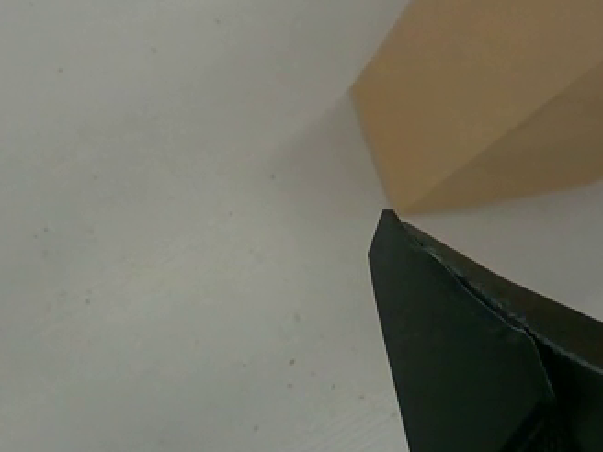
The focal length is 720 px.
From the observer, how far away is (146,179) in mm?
516

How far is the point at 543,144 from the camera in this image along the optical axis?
435 millimetres

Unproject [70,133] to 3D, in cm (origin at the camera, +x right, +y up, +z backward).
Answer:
(-17.1, 6.8, -51.1)

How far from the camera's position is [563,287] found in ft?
1.89

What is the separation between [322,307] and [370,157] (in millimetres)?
126

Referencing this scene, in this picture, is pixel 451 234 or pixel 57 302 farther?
pixel 451 234

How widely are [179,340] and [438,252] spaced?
386 mm

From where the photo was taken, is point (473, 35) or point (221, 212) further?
point (221, 212)

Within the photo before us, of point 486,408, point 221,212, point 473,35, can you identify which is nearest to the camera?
point 486,408

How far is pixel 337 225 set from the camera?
543 mm

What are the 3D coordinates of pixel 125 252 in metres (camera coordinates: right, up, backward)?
(-0.124, -0.019, -0.497)

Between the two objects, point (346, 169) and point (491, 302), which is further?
point (346, 169)

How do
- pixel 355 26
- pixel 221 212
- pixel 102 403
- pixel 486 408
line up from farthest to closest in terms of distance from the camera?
1. pixel 355 26
2. pixel 221 212
3. pixel 102 403
4. pixel 486 408

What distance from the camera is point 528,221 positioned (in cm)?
58.4

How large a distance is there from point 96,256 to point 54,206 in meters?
0.05

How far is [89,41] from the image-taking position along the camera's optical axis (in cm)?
53.5

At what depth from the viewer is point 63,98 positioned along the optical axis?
1.696 ft

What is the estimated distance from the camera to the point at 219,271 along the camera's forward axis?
1.678 feet

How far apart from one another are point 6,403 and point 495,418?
41.9 cm

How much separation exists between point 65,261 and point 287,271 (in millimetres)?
157

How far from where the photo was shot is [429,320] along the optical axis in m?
0.13

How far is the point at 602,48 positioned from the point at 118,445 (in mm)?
359

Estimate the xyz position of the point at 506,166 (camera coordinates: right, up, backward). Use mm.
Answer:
(128, 39, -472)
